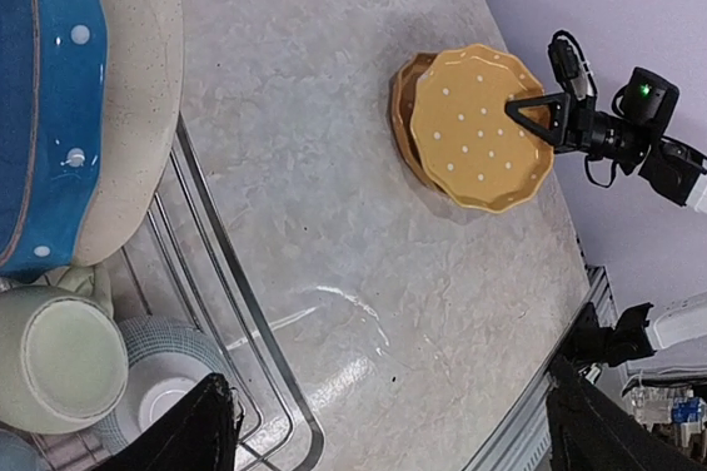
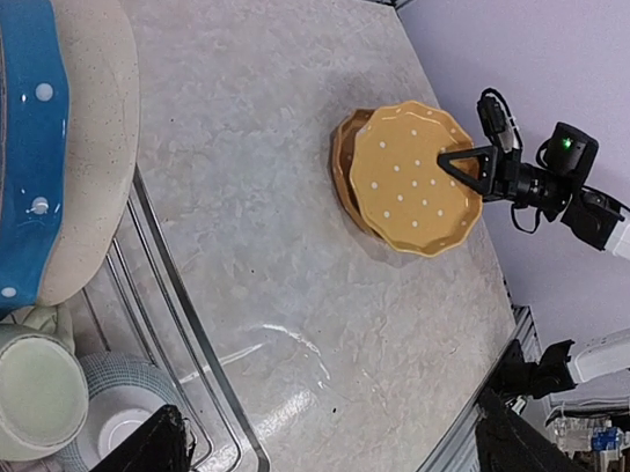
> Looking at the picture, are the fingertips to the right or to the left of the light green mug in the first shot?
right
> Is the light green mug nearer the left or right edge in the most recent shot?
left
